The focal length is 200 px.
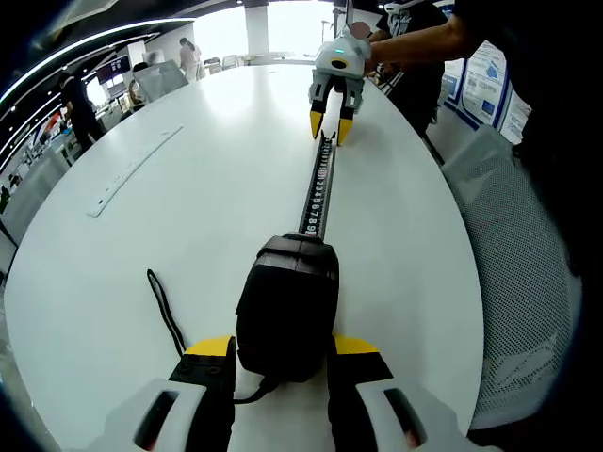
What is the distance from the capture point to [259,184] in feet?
0.802

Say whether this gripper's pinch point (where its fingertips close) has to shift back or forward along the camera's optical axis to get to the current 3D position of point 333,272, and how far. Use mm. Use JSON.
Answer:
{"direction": "back", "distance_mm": 29}

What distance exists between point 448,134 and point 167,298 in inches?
96.14

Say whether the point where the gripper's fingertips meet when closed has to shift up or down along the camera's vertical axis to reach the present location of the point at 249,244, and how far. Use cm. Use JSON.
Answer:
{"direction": "up", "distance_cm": 5.3}

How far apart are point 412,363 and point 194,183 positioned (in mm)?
330

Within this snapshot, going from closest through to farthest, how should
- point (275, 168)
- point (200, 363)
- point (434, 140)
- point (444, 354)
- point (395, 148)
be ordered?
point (200, 363)
point (444, 354)
point (275, 168)
point (395, 148)
point (434, 140)

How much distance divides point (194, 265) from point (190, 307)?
0.043 metres

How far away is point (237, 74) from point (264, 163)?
101.1cm

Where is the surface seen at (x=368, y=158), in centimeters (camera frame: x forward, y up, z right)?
(28.6, 12.9, 12.5)

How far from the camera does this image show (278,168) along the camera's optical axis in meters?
0.264

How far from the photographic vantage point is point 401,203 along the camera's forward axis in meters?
0.231

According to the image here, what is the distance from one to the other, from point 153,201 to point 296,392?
0.286m

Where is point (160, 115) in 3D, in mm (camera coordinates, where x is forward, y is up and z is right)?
(478, 424, -447)

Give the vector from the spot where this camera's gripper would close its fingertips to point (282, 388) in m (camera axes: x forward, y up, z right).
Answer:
(0.007, -0.056, -0.010)

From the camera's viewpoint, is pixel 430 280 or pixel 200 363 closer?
pixel 200 363

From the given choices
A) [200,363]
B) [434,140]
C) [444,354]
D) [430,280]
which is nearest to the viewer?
[200,363]

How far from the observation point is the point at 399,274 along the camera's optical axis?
176 mm

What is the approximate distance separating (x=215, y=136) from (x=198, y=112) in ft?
0.704

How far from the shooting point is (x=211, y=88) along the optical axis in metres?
0.633

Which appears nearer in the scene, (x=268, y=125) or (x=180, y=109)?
(x=268, y=125)

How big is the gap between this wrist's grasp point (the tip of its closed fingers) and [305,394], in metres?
0.061

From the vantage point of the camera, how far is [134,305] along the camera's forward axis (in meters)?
0.152

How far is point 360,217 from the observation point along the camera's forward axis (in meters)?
0.215

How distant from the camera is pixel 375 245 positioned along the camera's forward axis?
195 mm

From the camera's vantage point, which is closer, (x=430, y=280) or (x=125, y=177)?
(x=430, y=280)

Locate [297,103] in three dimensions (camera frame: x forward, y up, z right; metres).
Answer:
(0.436, 0.356, 0.016)

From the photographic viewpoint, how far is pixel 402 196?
0.784 ft
